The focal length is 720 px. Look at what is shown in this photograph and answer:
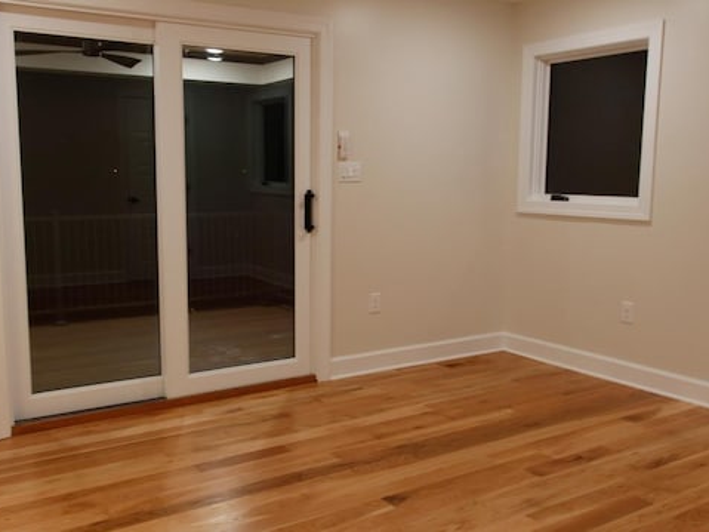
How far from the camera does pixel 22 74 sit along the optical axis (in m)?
3.58

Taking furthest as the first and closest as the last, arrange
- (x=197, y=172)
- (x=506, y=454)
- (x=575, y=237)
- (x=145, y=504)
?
(x=575, y=237)
(x=197, y=172)
(x=506, y=454)
(x=145, y=504)

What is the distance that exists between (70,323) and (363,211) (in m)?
1.91

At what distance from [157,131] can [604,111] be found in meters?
2.88

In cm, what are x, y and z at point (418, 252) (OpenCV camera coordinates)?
(44, -9, 499)

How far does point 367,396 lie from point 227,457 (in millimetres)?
1175

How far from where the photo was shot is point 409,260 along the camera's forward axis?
4951 millimetres

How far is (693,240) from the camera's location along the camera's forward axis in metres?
4.20

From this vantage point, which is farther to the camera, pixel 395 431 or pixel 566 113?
pixel 566 113

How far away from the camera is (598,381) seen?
4654 millimetres

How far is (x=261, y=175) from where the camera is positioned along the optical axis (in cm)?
436

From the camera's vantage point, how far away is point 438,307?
513 cm

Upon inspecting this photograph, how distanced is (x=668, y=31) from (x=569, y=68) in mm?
871

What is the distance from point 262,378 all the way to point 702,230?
2.70m

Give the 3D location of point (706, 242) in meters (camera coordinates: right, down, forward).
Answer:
(1.99, -0.13, 4.14)

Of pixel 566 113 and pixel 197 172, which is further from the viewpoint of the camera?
pixel 566 113

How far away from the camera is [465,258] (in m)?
5.23

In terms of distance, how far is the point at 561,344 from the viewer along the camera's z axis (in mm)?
5029

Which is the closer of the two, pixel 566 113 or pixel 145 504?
pixel 145 504

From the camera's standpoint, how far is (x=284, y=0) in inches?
166

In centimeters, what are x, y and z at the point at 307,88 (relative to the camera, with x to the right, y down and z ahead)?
(-29, -108, 440)

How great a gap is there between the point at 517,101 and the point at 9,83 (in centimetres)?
335

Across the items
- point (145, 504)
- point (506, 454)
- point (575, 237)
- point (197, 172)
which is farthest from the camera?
point (575, 237)
